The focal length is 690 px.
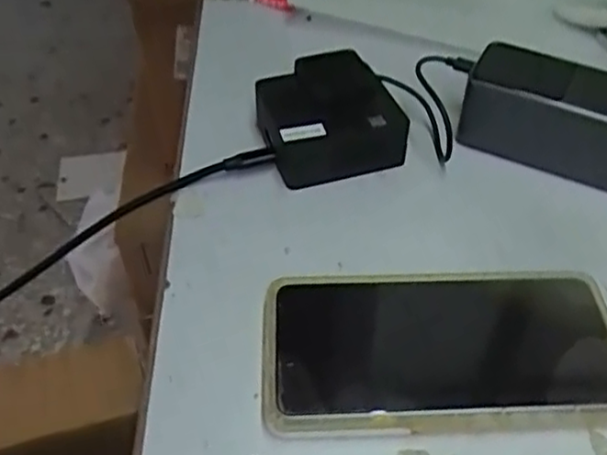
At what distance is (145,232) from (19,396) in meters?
0.465

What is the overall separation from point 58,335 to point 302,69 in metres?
1.027

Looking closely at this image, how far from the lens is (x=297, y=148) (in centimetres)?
40.5

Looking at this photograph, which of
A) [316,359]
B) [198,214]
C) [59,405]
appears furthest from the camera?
[59,405]

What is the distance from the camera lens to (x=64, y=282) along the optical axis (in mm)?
1367

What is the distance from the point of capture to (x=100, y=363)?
1.094 m

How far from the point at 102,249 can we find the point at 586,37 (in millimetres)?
969

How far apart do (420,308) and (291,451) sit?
97mm

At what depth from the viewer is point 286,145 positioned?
0.404 meters

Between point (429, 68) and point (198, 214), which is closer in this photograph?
point (198, 214)

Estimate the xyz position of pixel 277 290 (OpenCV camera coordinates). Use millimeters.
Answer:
(-13, 31, 342)

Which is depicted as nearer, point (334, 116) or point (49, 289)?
point (334, 116)

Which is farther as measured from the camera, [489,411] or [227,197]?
[227,197]

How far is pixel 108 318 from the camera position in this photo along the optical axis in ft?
4.208

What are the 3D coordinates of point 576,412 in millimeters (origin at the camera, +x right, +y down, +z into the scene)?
(121, 82, 299)

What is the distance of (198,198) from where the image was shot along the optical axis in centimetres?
41.0

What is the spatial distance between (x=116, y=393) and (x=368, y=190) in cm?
81.8

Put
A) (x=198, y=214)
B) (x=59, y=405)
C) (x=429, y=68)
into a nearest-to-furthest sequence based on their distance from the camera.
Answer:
1. (x=198, y=214)
2. (x=429, y=68)
3. (x=59, y=405)

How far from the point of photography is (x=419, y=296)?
346mm

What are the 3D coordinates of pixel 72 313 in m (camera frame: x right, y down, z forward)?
(-0.435, 0.162, 1.327)

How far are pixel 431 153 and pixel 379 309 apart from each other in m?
0.132

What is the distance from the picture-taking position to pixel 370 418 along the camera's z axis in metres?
0.294

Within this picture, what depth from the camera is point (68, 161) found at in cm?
162.0
